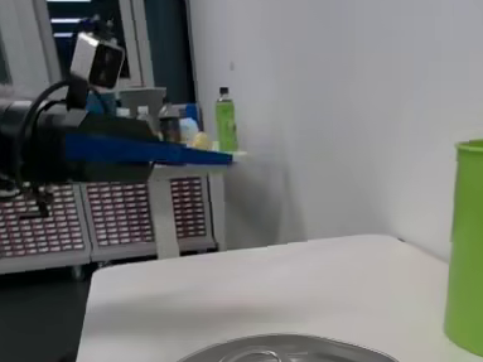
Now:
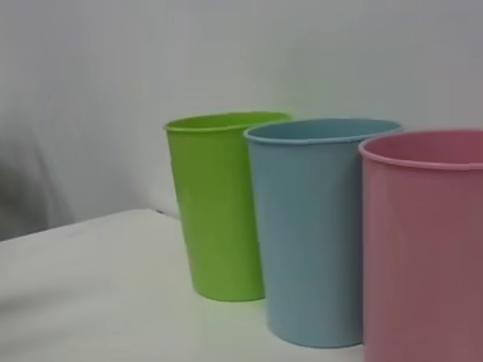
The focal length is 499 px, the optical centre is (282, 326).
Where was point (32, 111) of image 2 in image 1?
[289, 131]
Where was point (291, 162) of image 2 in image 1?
out of view
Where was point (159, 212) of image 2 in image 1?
[401, 240]
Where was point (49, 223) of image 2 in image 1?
[280, 237]
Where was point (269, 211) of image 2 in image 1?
out of view
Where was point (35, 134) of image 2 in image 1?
[288, 152]
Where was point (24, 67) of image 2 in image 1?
[292, 90]
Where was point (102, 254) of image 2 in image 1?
[342, 276]
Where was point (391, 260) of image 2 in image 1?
out of view
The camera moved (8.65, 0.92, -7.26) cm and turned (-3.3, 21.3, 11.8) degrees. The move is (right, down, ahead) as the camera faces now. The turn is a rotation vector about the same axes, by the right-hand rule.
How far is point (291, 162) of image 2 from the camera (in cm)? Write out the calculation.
Match in image 1: out of view, so can't triangulate
Estimated depth ≈ 45.4 cm
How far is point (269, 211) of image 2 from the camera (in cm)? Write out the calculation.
Match in image 1: out of view, so can't triangulate
Estimated depth ≈ 49.9 cm
